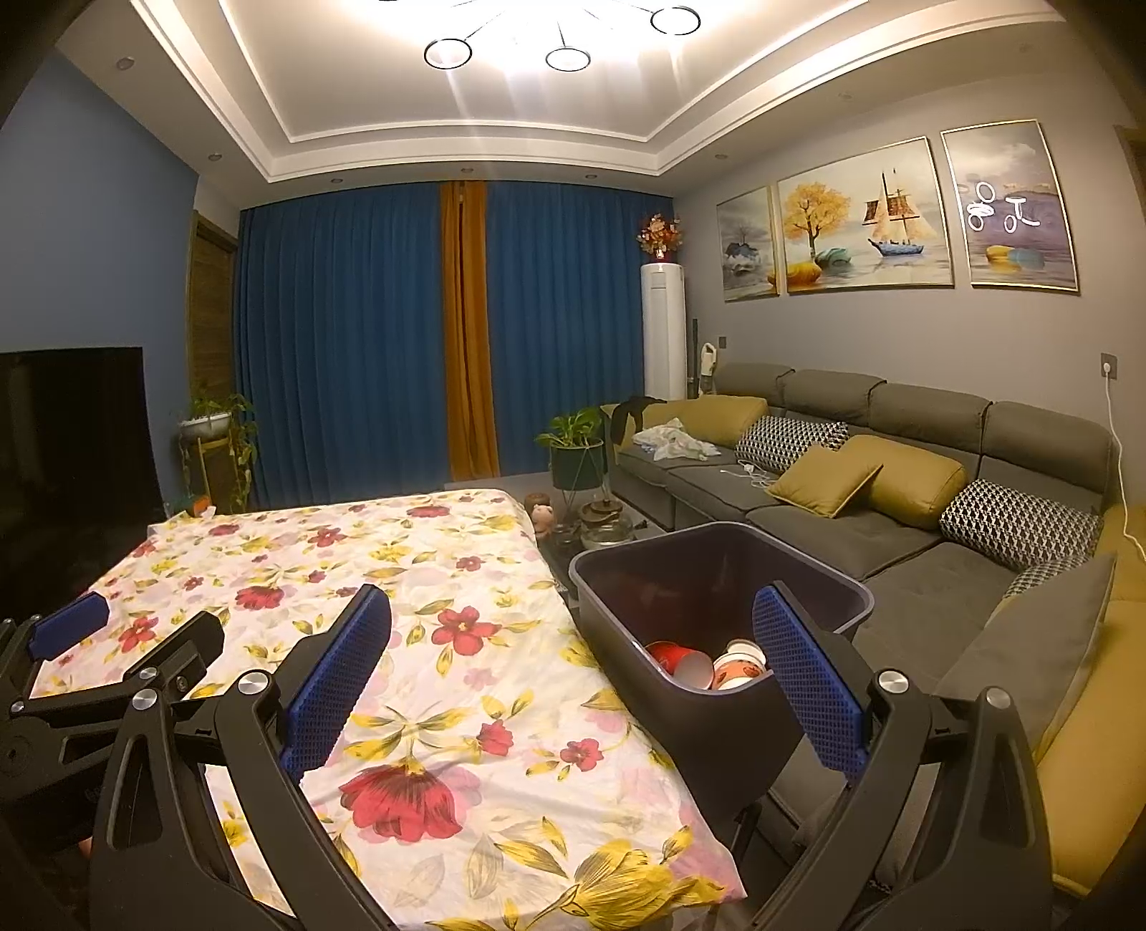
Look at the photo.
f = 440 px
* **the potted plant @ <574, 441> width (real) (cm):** 19.1
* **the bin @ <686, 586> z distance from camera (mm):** 498
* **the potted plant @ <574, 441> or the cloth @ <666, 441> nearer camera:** potted plant
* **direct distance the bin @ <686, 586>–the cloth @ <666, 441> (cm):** 206.5
